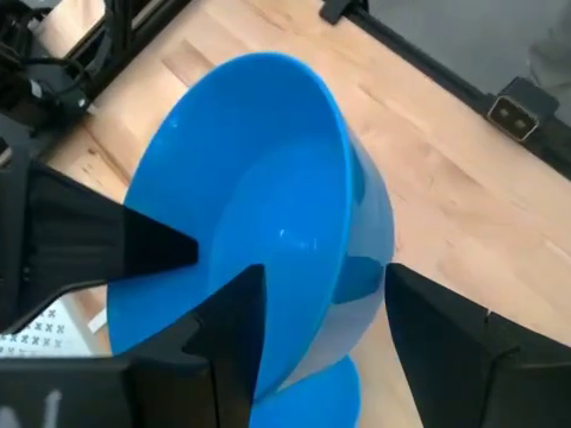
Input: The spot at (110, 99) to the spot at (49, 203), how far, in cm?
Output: 46 cm
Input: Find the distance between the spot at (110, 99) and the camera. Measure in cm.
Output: 54 cm
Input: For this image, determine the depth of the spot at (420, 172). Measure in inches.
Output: 16 in
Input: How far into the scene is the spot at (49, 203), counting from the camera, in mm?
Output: 140 mm
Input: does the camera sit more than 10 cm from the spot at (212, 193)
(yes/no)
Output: Yes
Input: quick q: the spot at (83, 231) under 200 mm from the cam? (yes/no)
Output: Yes
